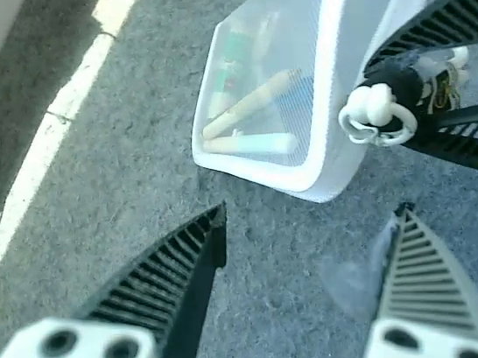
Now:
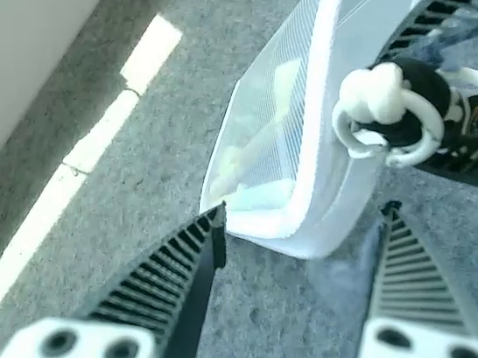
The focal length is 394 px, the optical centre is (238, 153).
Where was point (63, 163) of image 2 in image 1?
[48, 112]
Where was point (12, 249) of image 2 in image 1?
[14, 196]
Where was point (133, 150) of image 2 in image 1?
[118, 96]
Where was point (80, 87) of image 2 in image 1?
[50, 32]
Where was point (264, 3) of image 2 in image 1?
out of view
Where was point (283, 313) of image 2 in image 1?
[273, 229]
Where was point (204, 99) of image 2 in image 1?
[183, 41]
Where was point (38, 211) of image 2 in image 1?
[32, 159]
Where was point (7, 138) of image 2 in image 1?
out of view
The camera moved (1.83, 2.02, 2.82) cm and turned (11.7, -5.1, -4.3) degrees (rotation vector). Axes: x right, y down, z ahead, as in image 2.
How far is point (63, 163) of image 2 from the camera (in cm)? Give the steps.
Match in image 1: (48, 112)
Lens distortion: small
Without the rotation = (48, 112) rotated by (-11.7, 5.1, 4.3) degrees = (91, 180)
Shift in x = 91 - 63 = 28 px
Pixels from centre = 91 - 238 = -147 px
Depth = (focal length * move right - pixels from centre * move ahead) / shift = (394 * 1.83 - (-147) * 2.82) / 28 = (721.02 - (-414.54)) / 28 = 1135.56 / 28 = 40.6 cm
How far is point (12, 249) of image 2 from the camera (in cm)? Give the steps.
Match in image 1: (14, 196)
Lens distortion: small
Without the rotation = (14, 196) rotated by (-11.7, 5.1, 4.3) degrees = (45, 261)
Shift in x = 45 - 12 = 33 px
Pixels from centre = 45 - 238 = -193 px
Depth = (focal length * move right - pixels from centre * move ahead) / shift = (394 * 1.83 - (-193) * 2.82) / 33 = (721.02 - (-544.26)) / 33 = 1265.28 / 33 = 38.3 cm
